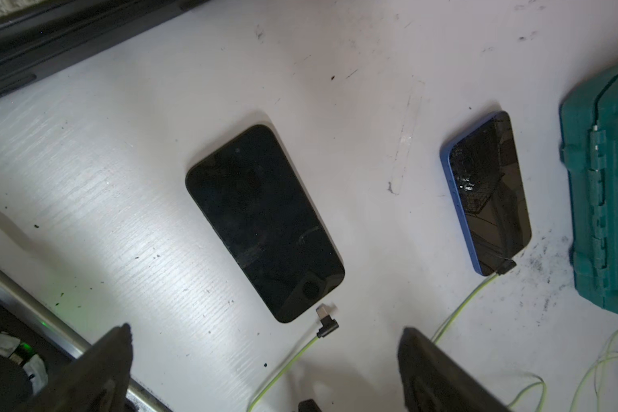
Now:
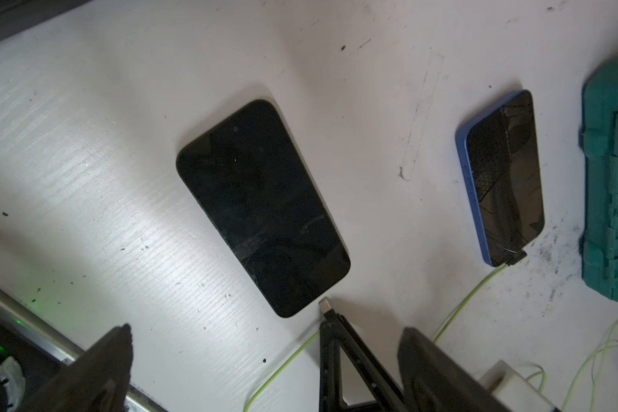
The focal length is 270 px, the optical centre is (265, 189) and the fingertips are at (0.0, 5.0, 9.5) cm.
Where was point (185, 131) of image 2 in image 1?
[193, 152]
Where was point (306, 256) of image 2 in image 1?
[303, 265]
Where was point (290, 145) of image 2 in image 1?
[286, 164]
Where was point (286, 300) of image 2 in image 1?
[285, 307]
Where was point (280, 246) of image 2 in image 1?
[278, 256]
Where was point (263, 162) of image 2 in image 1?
[262, 179]
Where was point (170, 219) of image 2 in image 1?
[179, 230]
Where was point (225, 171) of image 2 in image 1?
[229, 187]
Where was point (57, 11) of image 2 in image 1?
[88, 55]
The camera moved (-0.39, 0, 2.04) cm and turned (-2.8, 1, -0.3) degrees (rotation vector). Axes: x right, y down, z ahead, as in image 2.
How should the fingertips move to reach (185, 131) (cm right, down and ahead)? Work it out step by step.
Match in image 1: (193, 152)
Lens distortion: small
With the camera's turn undone = (193, 152) rotated by (2.8, -1, 0.3) degrees = (188, 138)
Shift in y = 138 - 131 = 7 px, too small to triangulate
Depth: about 16.7 cm
Right of the camera: about -5.0 cm
Down from the camera: about -3.4 cm
Offset = (right, down, depth) - fingertips = (-5.0, -3.4, 16.7) - (0.0, 5.0, 9.5) = (-5.0, -8.4, 7.2) cm
Between the fingers? no
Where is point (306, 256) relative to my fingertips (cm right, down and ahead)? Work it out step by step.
Match in image 1: (303, 265)
Lens distortion: small
With the camera's turn undone = (303, 265) rotated by (2.8, -1, 0.3) degrees = (297, 251)
Shift in x = 297 - 306 = -9 px, too small to triangulate
Depth: about 20.2 cm
Right of the camera: about 3.1 cm
Down from the camera: about 4.7 cm
Offset = (right, down, depth) - fingertips = (3.1, 4.7, 20.2) - (0.0, 5.0, 9.5) = (3.1, -0.3, 10.7) cm
Between the fingers? no
